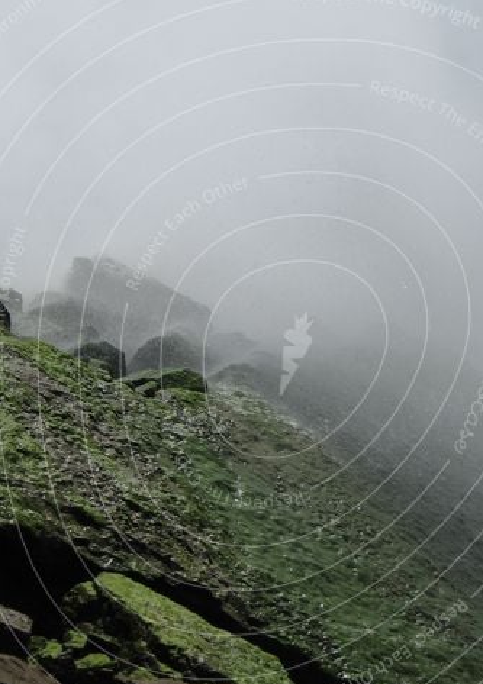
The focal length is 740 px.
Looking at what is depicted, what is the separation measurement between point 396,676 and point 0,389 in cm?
1334

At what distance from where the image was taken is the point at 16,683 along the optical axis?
12548 millimetres

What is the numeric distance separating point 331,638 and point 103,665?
25.1 ft

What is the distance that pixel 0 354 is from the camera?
2228cm

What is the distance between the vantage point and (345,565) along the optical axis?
979 inches

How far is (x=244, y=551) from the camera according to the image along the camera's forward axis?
21.7 metres

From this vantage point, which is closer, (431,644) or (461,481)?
(431,644)

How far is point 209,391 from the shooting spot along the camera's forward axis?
40444mm

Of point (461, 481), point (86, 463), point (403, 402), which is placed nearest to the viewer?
point (86, 463)

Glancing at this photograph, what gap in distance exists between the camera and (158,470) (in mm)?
23469

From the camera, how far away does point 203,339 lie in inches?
3130

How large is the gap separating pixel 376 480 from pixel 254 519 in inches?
621

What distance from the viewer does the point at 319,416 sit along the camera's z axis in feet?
161

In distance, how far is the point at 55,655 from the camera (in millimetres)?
13984

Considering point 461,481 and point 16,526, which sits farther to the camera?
point 461,481

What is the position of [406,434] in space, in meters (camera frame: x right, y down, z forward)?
(12.45, 7.00, 54.41)

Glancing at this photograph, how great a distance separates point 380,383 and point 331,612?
5400 centimetres

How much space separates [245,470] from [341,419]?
73.9 feet

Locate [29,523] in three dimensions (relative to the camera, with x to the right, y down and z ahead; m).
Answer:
(-4.67, 4.06, 16.46)

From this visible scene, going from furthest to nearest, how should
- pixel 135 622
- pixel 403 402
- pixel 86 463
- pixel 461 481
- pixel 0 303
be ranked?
1. pixel 403 402
2. pixel 461 481
3. pixel 0 303
4. pixel 86 463
5. pixel 135 622

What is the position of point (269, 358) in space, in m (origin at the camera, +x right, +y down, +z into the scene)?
(2.55, 1.64, 66.98)

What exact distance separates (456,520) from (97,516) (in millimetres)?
25508
